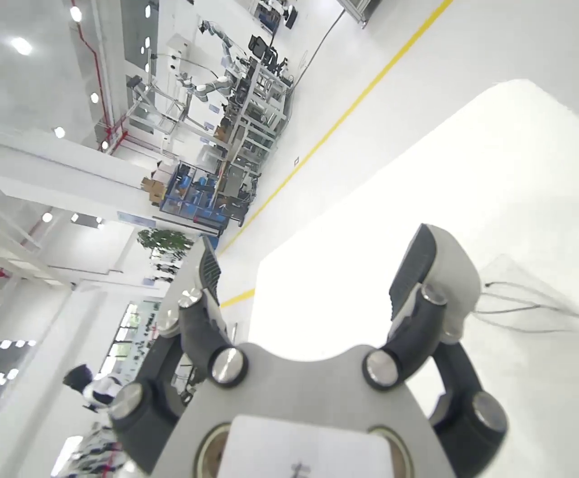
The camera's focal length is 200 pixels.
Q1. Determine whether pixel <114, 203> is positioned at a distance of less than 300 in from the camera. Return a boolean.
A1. True

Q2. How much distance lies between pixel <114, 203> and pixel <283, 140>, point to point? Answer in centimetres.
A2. Just about 401 cm.

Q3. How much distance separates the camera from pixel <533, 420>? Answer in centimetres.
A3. Roughly 20 cm.

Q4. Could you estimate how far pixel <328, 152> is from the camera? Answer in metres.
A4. It's about 2.21 m away.

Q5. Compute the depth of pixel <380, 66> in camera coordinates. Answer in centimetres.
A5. 185 cm or so.

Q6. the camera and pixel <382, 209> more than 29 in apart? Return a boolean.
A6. False

